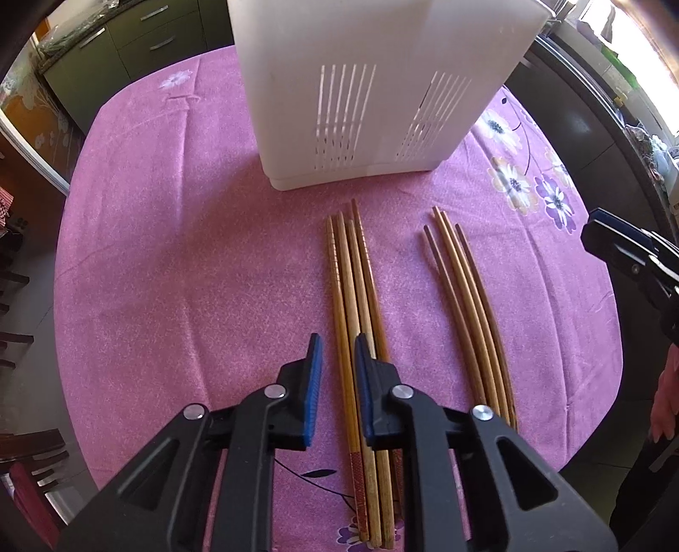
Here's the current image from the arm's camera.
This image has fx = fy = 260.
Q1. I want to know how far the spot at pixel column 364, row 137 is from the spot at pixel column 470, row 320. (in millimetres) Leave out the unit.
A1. 131

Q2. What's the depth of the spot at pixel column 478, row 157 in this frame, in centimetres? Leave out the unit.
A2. 19.7

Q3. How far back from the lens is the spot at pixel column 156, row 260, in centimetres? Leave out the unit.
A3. 14.7

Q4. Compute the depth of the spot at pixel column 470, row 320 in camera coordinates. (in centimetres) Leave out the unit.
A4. 15.5

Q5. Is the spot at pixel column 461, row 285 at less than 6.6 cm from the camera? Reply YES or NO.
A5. NO.

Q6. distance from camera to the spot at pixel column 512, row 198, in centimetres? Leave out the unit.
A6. 19.0

